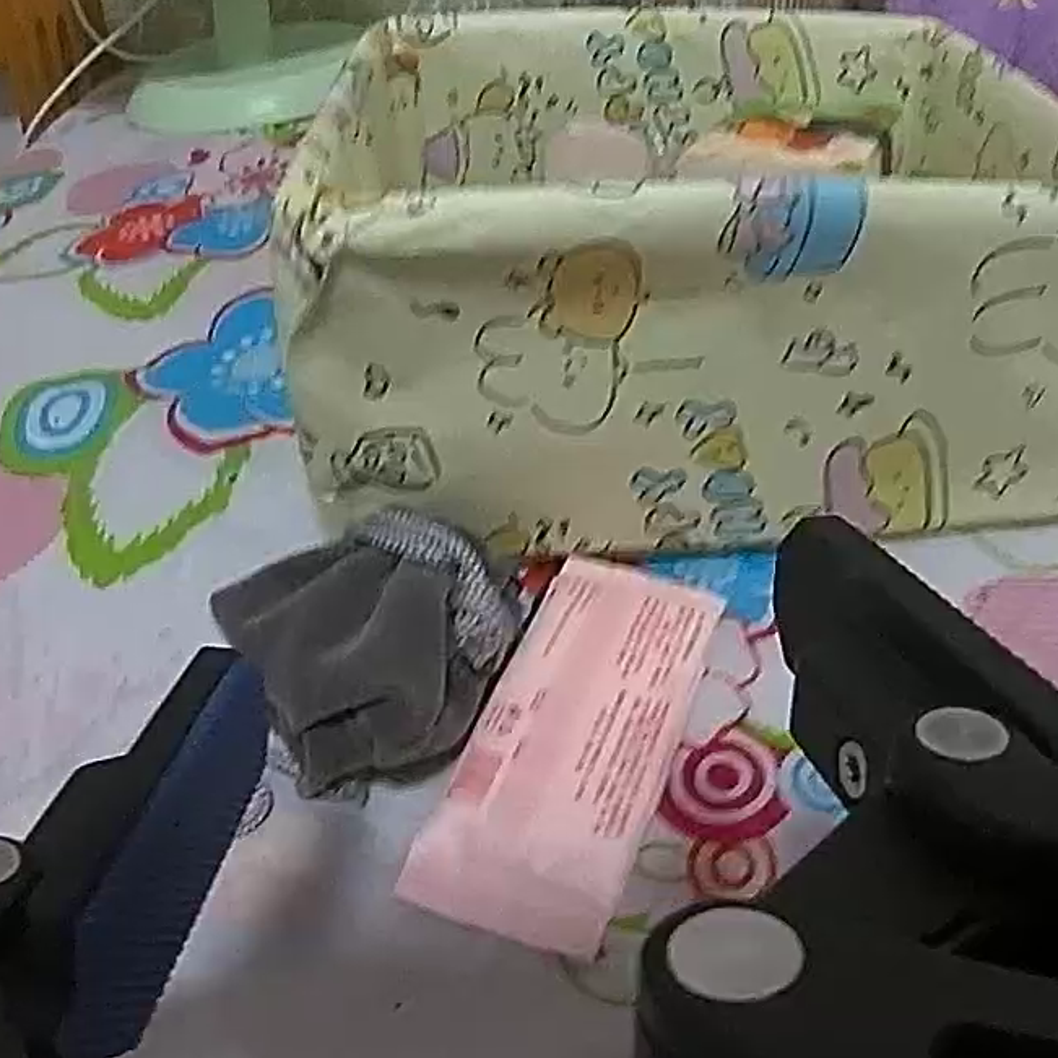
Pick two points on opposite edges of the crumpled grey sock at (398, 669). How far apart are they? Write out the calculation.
Actual size ≈ 5.0 cm
Endpoints: (334, 541), (447, 765)
Size in pixels = sqrt((447 - 334)^2 + (765 - 541)^2) = 251 px
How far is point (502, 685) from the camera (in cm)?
20.0
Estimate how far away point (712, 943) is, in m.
0.052
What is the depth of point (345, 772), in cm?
17.9
